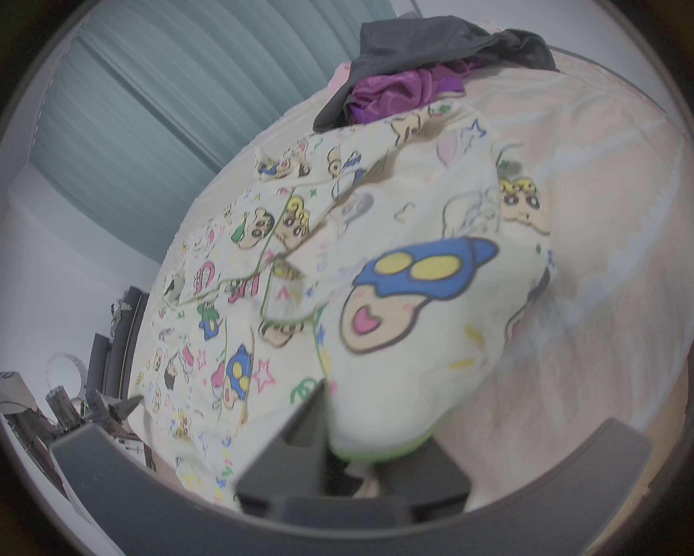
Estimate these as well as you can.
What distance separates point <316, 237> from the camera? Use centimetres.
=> 14.9 centimetres.
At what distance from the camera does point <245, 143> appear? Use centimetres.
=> 111.6 centimetres.
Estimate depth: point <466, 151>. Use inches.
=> 4.4 inches.
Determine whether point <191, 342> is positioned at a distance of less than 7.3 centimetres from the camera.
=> No.
